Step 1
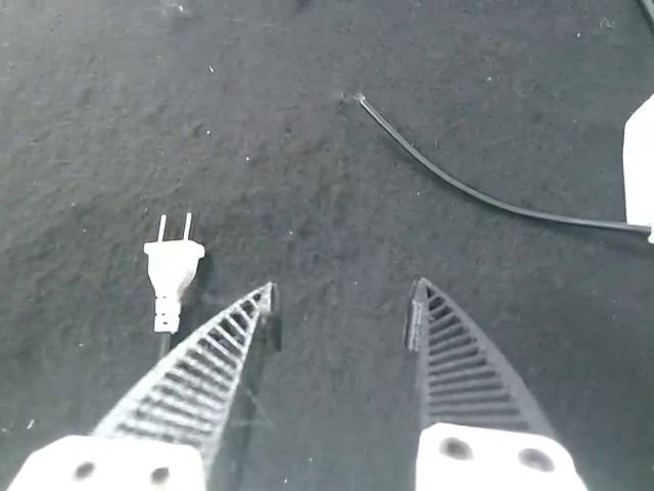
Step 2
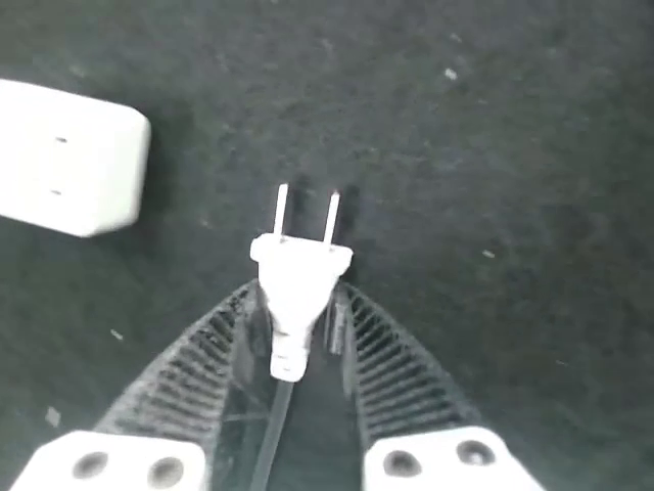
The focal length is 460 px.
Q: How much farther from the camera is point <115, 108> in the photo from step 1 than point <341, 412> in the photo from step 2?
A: 0.124 meters
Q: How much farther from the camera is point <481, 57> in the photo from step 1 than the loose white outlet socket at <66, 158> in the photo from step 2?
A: 0.118 meters
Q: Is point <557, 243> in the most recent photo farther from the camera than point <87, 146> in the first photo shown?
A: No
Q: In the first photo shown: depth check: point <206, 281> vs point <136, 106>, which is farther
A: Point <136, 106>
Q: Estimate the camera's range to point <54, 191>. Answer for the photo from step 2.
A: 0.102 meters
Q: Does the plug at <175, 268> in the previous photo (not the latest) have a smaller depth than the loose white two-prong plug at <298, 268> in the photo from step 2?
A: No
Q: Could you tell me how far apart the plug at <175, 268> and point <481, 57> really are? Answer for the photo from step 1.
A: 0.169 meters
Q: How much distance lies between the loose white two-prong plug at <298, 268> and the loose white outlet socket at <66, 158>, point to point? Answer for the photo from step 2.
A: 0.056 meters
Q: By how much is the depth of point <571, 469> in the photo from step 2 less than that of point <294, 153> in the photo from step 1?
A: 0.092 meters
